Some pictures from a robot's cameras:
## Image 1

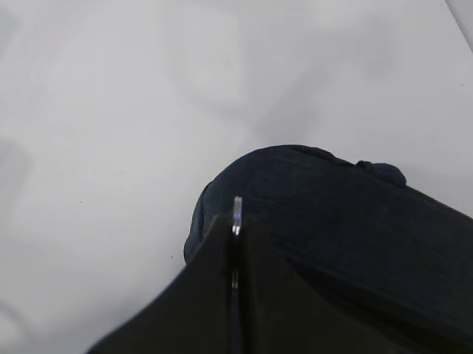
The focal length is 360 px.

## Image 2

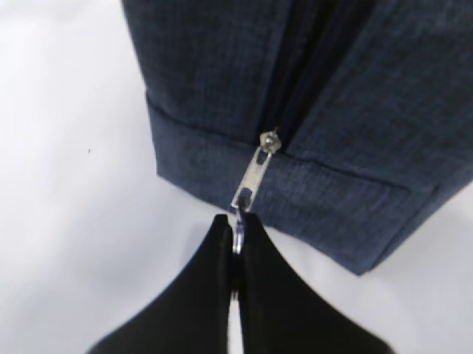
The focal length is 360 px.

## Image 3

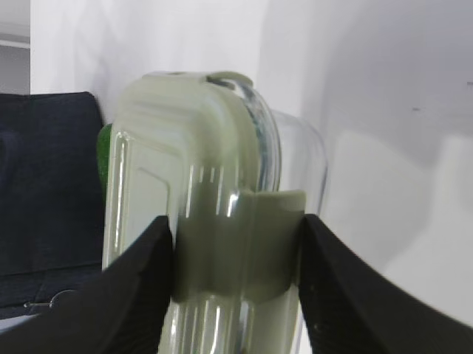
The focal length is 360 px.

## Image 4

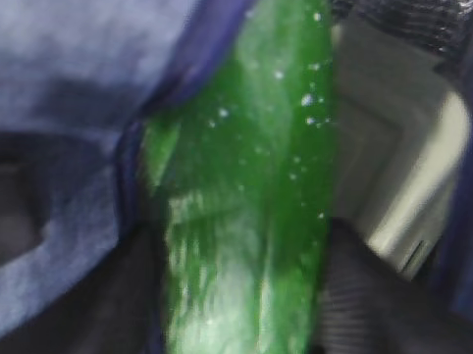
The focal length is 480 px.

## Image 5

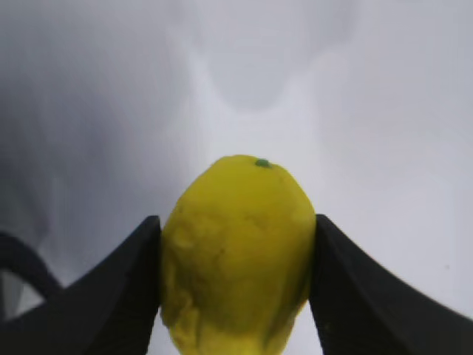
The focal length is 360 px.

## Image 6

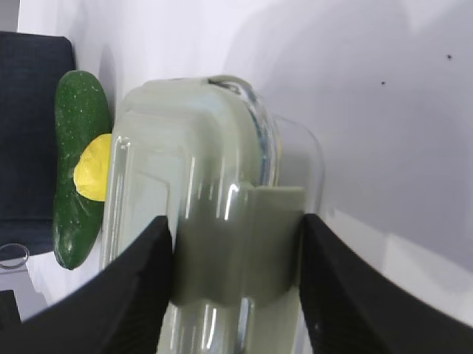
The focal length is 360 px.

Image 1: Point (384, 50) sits 0.462 meters from the camera.
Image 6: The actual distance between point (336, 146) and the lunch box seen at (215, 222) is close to 0.069 meters.
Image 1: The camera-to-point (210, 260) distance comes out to 0.088 meters.
